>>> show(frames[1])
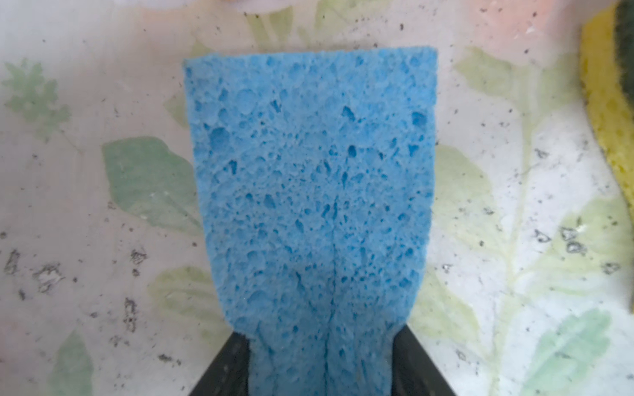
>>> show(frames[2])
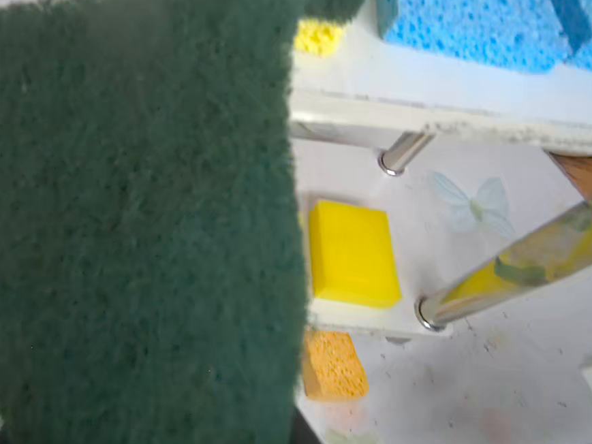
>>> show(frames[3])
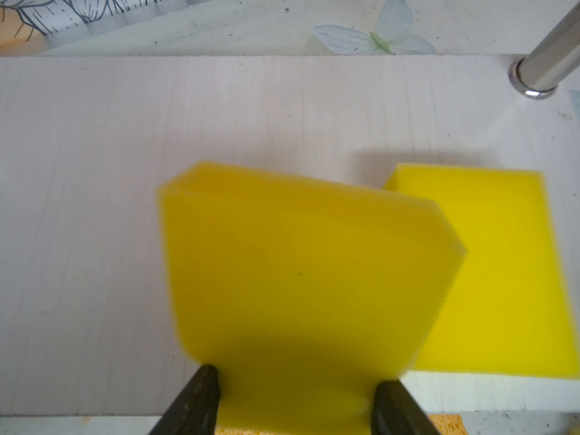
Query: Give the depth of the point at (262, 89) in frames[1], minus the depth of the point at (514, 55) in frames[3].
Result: -107 millimeters.
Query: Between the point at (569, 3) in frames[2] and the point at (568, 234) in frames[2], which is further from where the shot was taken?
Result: The point at (568, 234) in frames[2].
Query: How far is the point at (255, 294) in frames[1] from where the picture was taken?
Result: Approximately 86 millimeters.
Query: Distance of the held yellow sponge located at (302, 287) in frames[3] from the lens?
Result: Approximately 70 millimeters.
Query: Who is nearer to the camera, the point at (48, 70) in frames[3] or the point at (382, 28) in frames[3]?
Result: The point at (48, 70) in frames[3].
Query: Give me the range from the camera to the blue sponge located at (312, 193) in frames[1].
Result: Approximately 86 millimeters.
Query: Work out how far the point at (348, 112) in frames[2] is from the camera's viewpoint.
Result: Approximately 200 millimeters.
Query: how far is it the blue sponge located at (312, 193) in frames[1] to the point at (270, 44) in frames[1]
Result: Approximately 65 millimeters.
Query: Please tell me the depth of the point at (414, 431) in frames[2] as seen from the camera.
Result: Approximately 526 millimeters.
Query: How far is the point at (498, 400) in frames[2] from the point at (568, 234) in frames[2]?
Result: Approximately 252 millimeters.
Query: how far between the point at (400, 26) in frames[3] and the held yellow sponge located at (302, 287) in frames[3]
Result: Approximately 309 millimeters.
